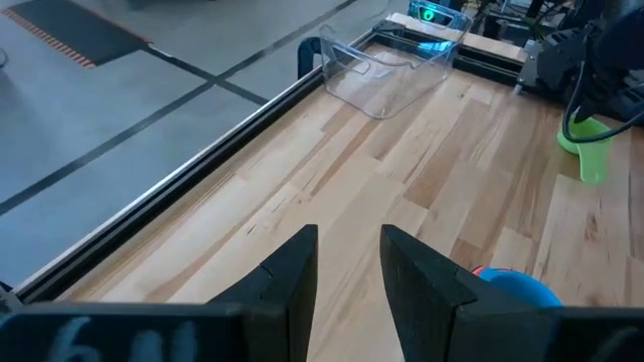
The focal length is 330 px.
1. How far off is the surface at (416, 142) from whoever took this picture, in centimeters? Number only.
50.8
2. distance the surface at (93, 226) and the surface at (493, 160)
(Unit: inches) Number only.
61.3
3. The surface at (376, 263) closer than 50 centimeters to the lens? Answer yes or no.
yes
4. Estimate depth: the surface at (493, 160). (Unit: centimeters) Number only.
48.7
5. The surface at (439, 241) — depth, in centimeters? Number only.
39.0
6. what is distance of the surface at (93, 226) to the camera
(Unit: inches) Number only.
54.7
